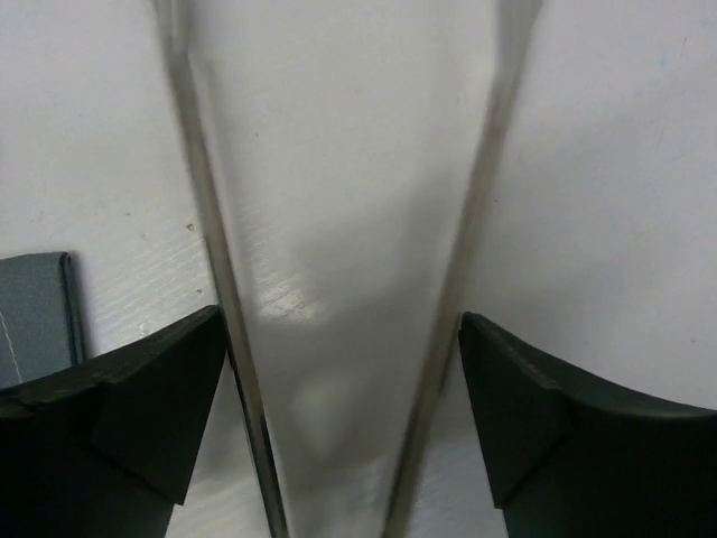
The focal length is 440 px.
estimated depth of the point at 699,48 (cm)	17
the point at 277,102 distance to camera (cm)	16
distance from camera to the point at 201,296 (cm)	15
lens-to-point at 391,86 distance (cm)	16
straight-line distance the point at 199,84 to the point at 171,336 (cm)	9
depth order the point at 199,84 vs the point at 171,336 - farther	point at 199,84
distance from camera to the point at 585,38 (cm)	17
